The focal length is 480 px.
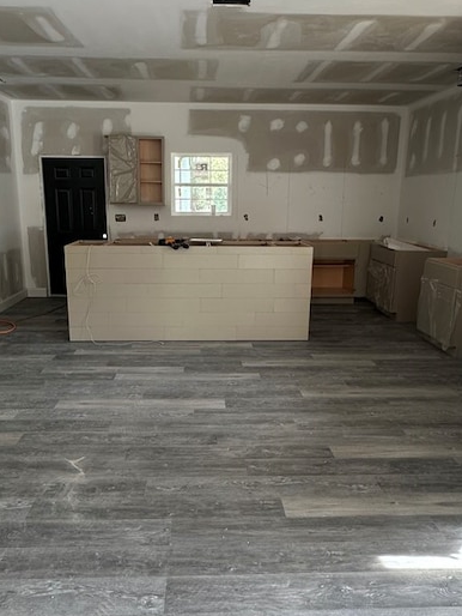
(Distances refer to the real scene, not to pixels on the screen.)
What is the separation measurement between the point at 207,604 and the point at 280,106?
6.39m

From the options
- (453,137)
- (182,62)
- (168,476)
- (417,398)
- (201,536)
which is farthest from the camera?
(453,137)

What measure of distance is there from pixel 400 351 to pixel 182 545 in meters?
3.45

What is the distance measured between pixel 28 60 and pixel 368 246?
490 cm

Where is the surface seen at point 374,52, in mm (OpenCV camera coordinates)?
(1311, -2343, 4458)

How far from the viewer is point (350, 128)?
695cm

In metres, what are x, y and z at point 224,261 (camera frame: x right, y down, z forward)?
(-0.07, -0.47, 4.92)

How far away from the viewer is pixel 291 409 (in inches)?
136

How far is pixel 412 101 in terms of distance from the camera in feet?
21.5

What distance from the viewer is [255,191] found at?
6.98 meters

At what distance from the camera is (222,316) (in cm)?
506

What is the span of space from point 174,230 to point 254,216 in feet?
3.95

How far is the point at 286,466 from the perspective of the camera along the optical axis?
2.70m

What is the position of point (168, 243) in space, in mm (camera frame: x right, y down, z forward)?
(-640, -643, 4822)

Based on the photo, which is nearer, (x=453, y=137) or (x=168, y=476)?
(x=168, y=476)

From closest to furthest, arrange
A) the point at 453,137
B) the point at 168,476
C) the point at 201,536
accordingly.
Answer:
the point at 201,536 < the point at 168,476 < the point at 453,137

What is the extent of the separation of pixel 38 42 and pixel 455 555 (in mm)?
4751

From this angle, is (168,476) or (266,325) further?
(266,325)

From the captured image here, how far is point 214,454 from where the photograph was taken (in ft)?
9.20

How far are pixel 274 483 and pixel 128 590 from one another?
971 mm

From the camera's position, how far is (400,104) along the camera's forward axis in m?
6.78

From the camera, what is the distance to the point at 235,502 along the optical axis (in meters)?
2.37

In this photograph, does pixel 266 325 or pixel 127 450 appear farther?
pixel 266 325
